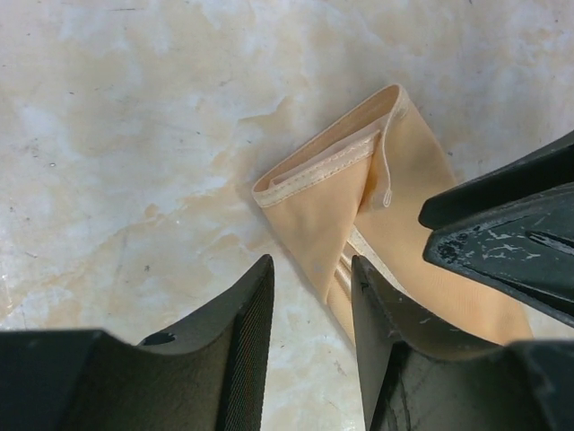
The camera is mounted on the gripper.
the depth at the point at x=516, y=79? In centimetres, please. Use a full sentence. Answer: The depth of the point at x=516, y=79 is 22.0 cm.
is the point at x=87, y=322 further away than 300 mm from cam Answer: no
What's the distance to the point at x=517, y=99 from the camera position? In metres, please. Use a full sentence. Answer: The point at x=517, y=99 is at a depth of 0.222 m.
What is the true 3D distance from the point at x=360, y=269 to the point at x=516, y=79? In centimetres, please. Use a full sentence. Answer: As the crow flies, the point at x=360, y=269 to the point at x=516, y=79 is 17.6 cm.
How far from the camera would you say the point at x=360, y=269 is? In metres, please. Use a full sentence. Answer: The estimated depth of the point at x=360, y=269 from the camera is 0.125 m.
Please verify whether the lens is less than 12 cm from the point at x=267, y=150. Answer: no
